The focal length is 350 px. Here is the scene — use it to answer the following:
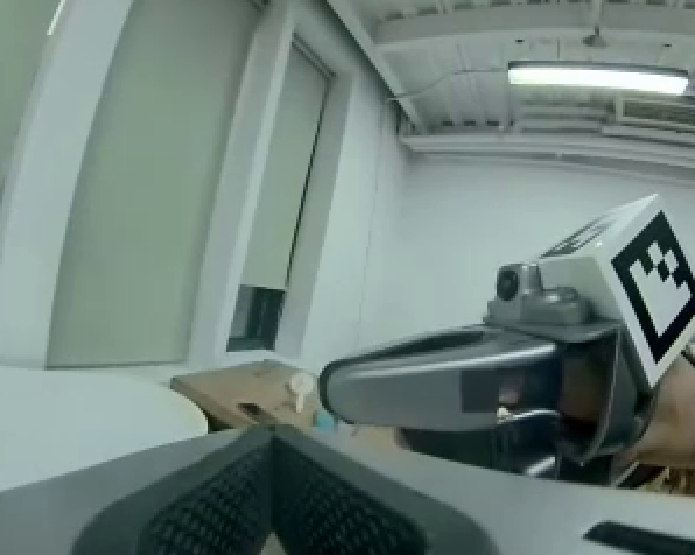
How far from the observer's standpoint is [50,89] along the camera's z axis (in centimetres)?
79.0

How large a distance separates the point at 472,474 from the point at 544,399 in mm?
84

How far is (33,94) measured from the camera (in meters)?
0.791

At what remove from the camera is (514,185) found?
3.332 metres

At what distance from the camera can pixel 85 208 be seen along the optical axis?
1130 millimetres

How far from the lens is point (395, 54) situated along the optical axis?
8.308 ft

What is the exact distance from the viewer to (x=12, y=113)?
78.3 centimetres

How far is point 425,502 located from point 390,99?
3366 mm

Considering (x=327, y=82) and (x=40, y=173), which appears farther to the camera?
(x=327, y=82)

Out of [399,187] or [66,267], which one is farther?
[399,187]

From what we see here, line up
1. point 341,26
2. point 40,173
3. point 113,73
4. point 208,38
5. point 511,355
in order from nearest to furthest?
1. point 511,355
2. point 40,173
3. point 113,73
4. point 208,38
5. point 341,26

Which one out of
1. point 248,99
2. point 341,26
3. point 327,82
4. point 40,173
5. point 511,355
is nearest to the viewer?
point 511,355

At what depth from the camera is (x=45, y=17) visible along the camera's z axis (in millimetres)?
775

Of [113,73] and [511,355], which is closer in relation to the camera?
[511,355]

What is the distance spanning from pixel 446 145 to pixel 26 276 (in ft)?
11.156

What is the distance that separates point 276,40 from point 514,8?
1.500 m

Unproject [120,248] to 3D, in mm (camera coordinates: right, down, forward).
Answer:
(-968, -117, 1305)

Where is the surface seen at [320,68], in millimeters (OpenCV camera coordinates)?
(-146, -1553, 2385)

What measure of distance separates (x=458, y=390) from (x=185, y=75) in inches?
70.86

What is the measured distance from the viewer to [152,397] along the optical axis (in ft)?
3.502

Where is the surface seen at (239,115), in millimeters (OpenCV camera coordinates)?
(-560, -882, 1723)

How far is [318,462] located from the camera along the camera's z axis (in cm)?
9.1

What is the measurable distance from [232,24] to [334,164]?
117.9cm
